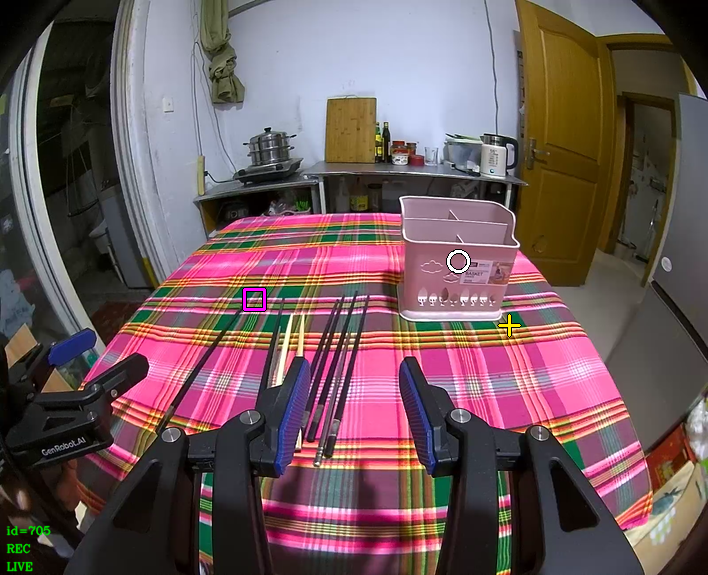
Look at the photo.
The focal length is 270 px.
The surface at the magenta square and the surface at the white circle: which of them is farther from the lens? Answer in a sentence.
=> Of the surface at the magenta square and the surface at the white circle, the more distant from the viewpoint is the surface at the magenta square.
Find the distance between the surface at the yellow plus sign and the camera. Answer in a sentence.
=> Along the camera's viewing axis, the surface at the yellow plus sign is 327 millimeters out.
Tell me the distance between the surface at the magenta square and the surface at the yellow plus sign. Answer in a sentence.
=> The estimated distance from the surface at the yellow plus sign to the surface at the magenta square is 380 millimeters.
